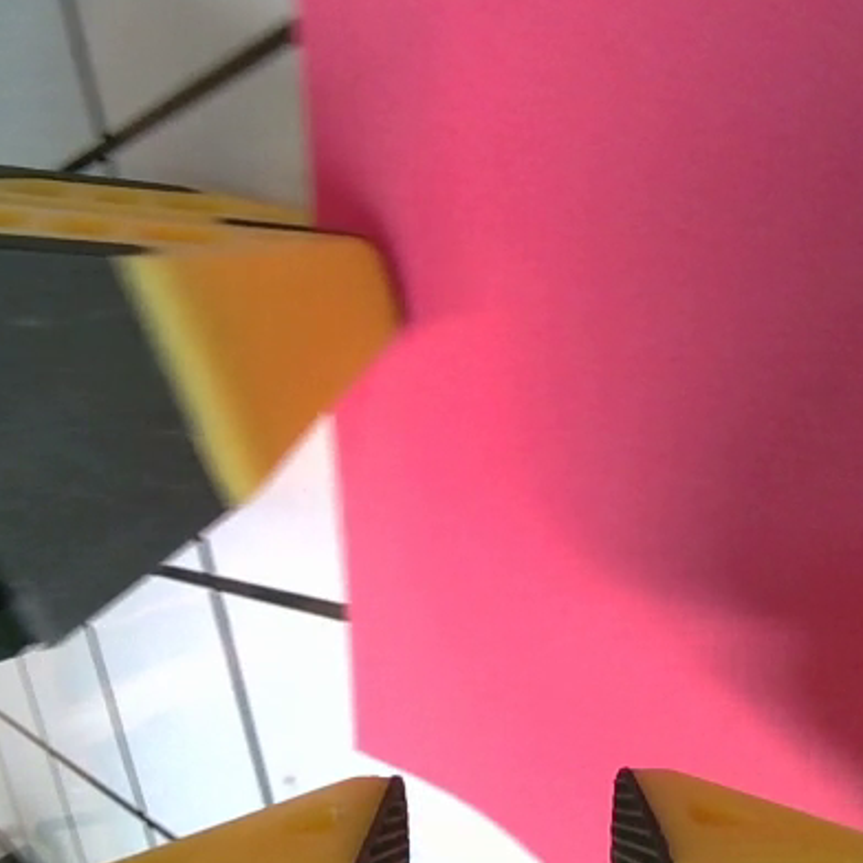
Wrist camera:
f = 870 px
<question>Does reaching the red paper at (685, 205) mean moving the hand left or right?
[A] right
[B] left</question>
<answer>A</answer>
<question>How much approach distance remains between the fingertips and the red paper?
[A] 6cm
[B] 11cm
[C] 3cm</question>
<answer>C</answer>
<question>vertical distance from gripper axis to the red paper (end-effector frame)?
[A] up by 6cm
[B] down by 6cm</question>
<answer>A</answer>
